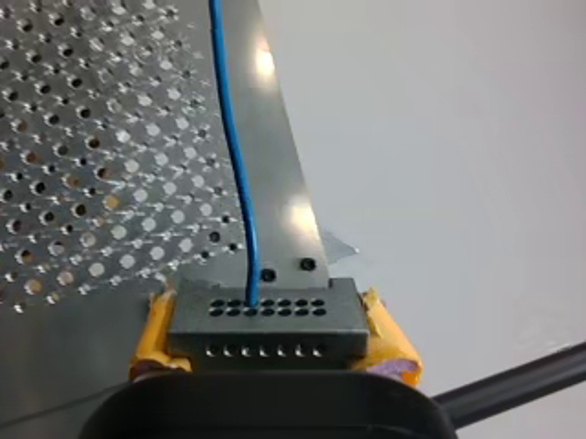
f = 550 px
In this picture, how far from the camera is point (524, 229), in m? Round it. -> The camera is 0.47 m from point (524, 229).
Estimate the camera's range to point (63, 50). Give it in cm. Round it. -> Looks like 35 cm.
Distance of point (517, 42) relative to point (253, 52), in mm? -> Close to 223 mm.
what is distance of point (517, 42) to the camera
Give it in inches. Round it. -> 18 in, roughly.
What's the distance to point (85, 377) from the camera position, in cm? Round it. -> Estimated at 35 cm.
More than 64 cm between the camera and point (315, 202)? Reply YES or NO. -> NO
